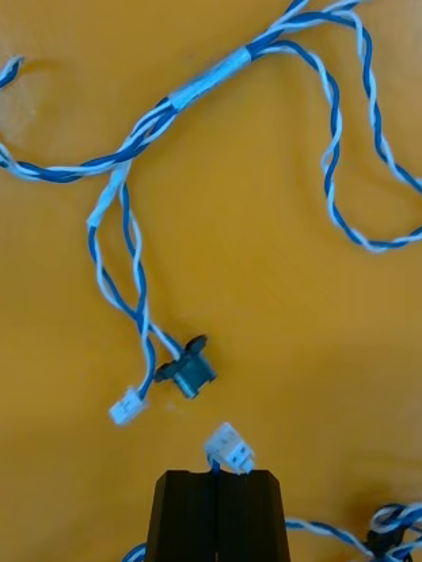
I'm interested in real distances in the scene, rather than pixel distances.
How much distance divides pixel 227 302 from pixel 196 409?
29mm

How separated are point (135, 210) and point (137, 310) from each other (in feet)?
0.07

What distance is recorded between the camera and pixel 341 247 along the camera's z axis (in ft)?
0.41

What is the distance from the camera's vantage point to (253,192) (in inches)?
4.74

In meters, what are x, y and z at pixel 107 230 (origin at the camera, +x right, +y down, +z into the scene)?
(-0.023, -0.012, 0.122)

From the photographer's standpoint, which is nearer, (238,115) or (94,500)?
(238,115)

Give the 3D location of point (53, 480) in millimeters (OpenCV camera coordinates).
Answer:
(-40, 51, 143)

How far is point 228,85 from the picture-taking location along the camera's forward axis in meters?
0.11

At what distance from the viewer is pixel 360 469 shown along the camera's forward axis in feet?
0.47

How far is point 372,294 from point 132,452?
7.2 cm

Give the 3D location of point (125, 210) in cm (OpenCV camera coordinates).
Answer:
(-1.9, -1.6, 12.0)

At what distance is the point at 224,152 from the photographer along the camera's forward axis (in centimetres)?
11.8

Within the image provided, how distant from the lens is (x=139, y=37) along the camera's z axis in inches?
4.34

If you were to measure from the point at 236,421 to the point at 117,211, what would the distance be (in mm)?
60

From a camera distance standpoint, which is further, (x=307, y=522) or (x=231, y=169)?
(x=307, y=522)

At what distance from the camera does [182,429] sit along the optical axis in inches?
5.45

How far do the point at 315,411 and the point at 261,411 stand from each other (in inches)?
0.53

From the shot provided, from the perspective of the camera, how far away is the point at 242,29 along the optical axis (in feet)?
0.36

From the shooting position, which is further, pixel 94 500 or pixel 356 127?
pixel 94 500

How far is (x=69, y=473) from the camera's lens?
142 millimetres

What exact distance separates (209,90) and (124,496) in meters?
0.10
